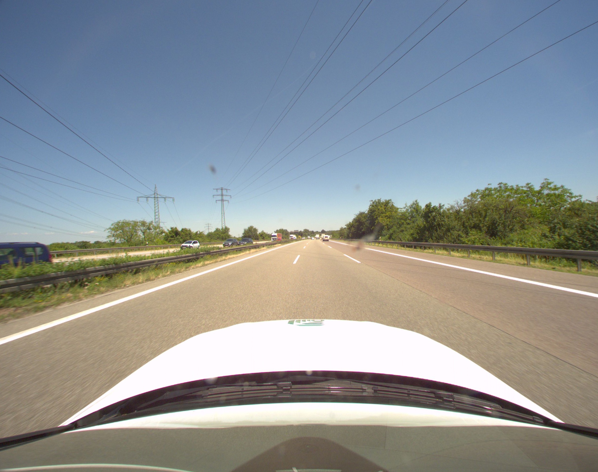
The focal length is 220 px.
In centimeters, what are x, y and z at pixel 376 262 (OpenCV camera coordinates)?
(405, 151, 1241)

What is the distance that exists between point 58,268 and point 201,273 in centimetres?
450

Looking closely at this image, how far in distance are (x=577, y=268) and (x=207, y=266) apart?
17.1 metres

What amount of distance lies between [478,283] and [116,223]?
68179 millimetres

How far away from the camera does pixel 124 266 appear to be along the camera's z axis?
28.9 ft

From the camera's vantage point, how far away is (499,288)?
6.01 m

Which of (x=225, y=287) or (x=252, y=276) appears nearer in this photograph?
(x=225, y=287)

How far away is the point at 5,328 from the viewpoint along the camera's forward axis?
3.97m

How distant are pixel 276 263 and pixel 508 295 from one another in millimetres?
10056

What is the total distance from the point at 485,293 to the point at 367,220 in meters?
48.8

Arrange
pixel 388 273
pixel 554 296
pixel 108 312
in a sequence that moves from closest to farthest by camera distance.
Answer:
pixel 108 312 → pixel 554 296 → pixel 388 273

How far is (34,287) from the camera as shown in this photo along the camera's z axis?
5.98 meters

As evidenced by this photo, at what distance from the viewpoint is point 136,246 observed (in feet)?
122

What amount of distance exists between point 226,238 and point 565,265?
7615 centimetres

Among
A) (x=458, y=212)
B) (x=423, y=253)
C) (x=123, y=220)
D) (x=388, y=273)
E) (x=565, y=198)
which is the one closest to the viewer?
(x=388, y=273)

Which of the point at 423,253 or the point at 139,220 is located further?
the point at 139,220

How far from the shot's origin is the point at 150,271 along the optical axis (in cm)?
943

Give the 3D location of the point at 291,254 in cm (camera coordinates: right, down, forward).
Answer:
(-98, 169, 1936)

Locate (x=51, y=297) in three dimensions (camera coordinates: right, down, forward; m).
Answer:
(-6.33, 1.57, 5.63)

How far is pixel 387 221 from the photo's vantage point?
44.0 metres

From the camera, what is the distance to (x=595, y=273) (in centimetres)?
801

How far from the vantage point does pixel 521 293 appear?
17.9ft

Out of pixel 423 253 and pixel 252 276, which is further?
pixel 423 253
